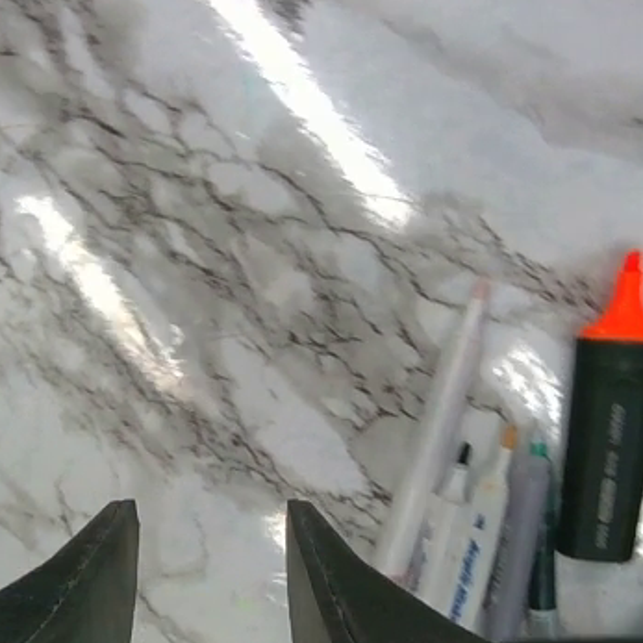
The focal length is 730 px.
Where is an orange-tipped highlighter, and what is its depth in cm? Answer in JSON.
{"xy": [619, 358], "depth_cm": 22.3}
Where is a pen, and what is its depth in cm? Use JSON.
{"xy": [464, 349], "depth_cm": 24.0}
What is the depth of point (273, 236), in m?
0.26
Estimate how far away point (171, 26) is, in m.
0.26
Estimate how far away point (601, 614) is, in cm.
24.9
